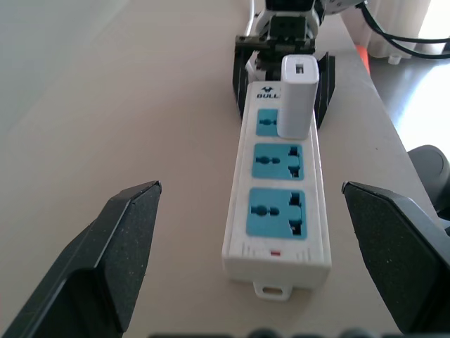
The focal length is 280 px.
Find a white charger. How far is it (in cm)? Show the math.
Position in the image: (297, 95)
Edge pixels: (296, 138), (301, 55)
Span in pixels = √((301 − 296)² + (138 − 55)²) = 83 px
True span ≈ 5.2 cm
Distance from the camera = focal length × true span / span in pixels = 280 × 5.2 / 83 = 17.5 cm
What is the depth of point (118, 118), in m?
0.30
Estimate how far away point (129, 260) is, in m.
0.07
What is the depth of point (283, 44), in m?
0.27
